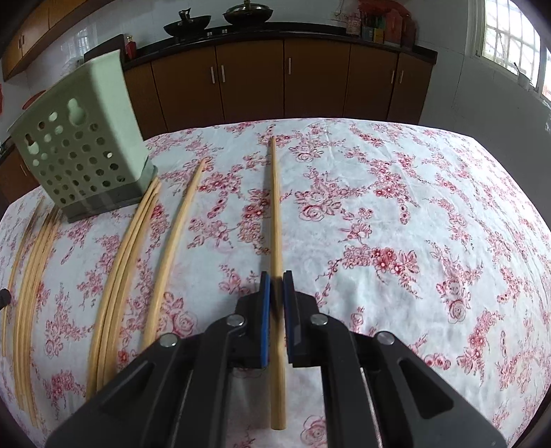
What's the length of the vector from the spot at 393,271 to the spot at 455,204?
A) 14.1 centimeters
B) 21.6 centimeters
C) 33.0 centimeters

A

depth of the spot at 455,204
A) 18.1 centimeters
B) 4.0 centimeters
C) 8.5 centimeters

A

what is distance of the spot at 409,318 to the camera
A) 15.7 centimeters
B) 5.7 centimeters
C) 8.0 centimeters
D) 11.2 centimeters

D

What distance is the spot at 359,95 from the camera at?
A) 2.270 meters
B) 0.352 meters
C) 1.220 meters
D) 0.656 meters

C

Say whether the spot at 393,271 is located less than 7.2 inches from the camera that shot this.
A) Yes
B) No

A

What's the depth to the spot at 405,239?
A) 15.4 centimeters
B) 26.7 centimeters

A

